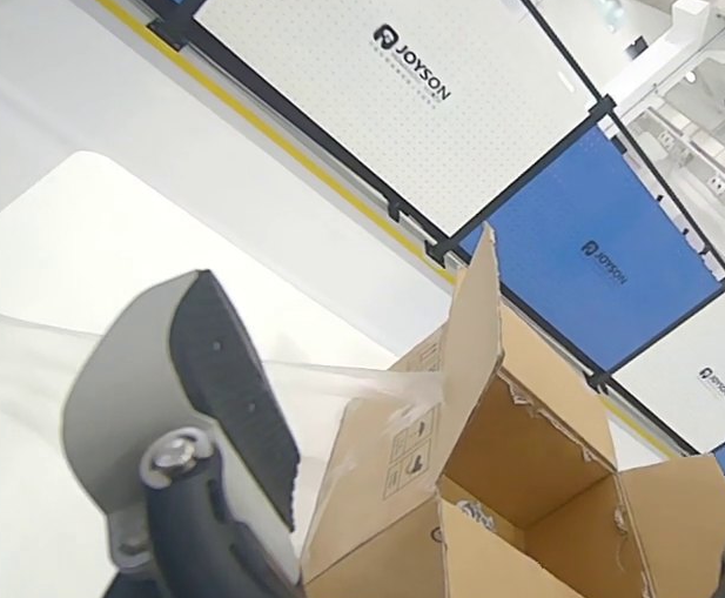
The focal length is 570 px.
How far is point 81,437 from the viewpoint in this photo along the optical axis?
0.089 m

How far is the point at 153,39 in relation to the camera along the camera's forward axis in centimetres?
225.6

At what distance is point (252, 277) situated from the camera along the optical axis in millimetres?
691

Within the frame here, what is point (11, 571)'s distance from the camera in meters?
0.366

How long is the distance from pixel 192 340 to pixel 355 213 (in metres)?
2.463

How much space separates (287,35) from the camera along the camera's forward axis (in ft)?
7.679

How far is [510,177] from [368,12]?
3.186 ft

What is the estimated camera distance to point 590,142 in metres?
2.521

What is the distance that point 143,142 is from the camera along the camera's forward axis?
1841 mm

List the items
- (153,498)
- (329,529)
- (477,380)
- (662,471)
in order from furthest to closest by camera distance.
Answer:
(662,471), (329,529), (477,380), (153,498)

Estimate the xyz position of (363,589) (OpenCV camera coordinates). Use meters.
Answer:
(0.000, 0.200, 0.396)

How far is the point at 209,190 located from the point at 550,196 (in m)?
1.613

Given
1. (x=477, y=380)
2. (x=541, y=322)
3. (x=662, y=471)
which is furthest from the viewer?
(x=541, y=322)

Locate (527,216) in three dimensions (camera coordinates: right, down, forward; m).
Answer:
(0.830, -0.423, 2.771)

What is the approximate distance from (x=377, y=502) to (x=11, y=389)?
0.868 feet

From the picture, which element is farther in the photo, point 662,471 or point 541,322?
point 541,322

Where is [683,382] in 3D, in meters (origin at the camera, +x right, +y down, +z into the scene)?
(2.104, 0.568, 3.378)

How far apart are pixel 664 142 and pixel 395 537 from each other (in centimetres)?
741.0

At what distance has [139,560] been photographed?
0.281 ft

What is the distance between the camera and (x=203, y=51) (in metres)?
2.372

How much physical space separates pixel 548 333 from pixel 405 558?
3.014 meters

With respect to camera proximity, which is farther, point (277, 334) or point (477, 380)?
point (277, 334)
